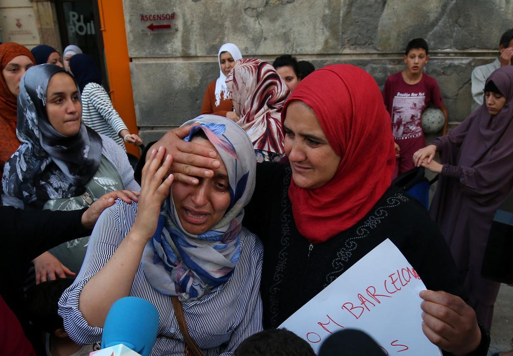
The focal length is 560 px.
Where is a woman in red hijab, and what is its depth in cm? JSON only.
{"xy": [341, 206], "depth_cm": 107.2}
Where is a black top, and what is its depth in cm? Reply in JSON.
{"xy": [339, 251], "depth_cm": 105.0}
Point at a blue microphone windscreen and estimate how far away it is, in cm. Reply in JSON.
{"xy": [131, 325], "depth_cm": 78.9}
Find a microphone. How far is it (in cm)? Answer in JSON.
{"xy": [350, 345], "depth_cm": 78.0}
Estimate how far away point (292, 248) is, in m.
1.10
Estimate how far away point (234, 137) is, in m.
1.04
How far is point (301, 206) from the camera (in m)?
1.11
